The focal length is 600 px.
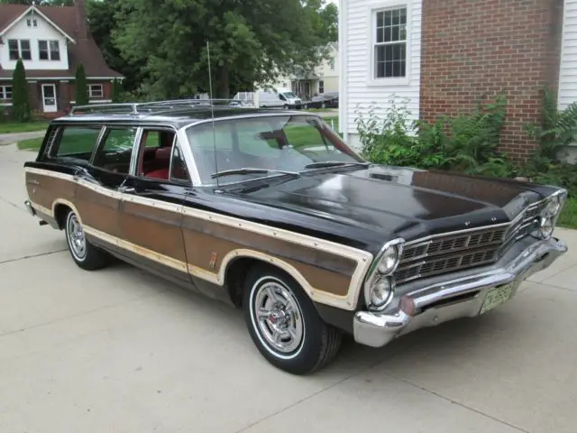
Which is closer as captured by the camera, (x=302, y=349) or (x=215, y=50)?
(x=302, y=349)

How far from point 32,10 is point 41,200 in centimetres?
4343

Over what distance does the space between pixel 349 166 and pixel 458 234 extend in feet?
5.58

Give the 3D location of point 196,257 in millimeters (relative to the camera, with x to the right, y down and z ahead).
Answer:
(-669, 300, 4371)

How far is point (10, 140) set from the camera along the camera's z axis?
88.4 feet

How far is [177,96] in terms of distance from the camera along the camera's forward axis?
24562 millimetres

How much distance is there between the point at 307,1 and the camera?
25266mm

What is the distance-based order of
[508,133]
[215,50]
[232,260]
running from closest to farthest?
[232,260], [508,133], [215,50]

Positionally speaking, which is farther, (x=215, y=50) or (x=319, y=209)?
(x=215, y=50)

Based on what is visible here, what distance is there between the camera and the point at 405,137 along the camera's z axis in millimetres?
10289

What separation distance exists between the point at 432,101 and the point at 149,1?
1437 centimetres

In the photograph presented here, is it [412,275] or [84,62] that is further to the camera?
[84,62]

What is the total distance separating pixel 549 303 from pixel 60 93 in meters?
45.8

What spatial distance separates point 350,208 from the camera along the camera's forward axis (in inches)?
147

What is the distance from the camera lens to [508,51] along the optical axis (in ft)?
31.8

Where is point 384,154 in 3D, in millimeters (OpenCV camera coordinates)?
(1609, -1035, 10016)

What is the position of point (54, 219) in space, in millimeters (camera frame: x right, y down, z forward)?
(-2598, 35, 6637)

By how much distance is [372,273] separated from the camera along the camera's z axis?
10.5 feet

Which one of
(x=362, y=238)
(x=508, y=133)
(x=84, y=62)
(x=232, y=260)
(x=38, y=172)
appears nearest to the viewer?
(x=362, y=238)

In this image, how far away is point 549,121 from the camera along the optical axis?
9.11 m

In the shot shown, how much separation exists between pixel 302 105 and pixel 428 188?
48066 millimetres

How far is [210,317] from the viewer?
4.97 meters

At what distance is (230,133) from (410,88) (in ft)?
24.8
